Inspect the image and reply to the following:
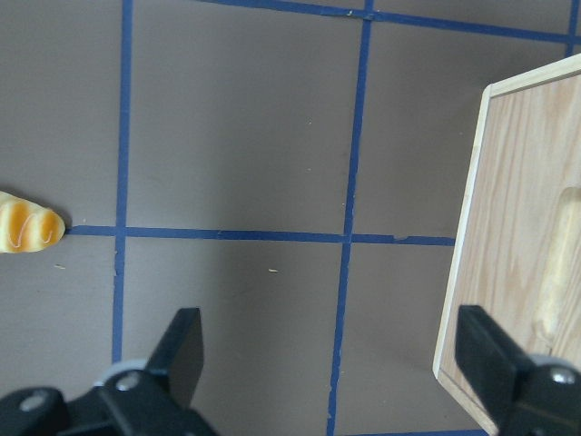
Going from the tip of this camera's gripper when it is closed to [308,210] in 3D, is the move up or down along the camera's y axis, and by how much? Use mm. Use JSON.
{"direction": "up", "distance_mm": 45}

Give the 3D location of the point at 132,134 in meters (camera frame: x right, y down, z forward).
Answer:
(-0.166, -0.082, 0.428)

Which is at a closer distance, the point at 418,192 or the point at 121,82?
the point at 121,82

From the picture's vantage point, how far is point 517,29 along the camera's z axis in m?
0.47

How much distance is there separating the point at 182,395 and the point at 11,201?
1.231ft

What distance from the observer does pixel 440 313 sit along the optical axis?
497 mm

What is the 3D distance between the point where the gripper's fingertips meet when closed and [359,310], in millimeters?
335

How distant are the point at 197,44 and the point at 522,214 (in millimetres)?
351

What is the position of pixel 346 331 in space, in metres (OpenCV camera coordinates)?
(0.055, 0.130, 0.483)

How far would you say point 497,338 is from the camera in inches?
4.72

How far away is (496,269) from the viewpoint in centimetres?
41.0

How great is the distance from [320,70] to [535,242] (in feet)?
0.87

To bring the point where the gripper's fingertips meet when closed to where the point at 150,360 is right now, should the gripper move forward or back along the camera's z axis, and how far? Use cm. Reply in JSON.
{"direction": "back", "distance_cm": 4.8}

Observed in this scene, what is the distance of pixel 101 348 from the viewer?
0.45 meters

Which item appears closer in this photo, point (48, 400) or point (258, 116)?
point (48, 400)

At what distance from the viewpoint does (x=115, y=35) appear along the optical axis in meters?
0.41

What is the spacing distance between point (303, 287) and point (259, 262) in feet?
0.19

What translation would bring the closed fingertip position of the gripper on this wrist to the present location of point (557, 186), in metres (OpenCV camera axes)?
(0.199, -0.063, 0.184)

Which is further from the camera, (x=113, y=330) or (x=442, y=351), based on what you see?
(x=442, y=351)

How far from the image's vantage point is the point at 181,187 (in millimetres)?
440

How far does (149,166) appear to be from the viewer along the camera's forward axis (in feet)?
1.42

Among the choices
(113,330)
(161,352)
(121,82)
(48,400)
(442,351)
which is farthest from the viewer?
(442,351)

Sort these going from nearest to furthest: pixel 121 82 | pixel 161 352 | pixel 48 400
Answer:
pixel 48 400, pixel 161 352, pixel 121 82

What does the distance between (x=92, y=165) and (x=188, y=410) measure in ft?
1.31

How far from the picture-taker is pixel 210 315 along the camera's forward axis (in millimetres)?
461

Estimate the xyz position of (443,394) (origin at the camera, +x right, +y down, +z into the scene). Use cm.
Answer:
(17.5, 21.4, 50.9)

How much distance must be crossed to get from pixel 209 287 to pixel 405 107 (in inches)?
11.32
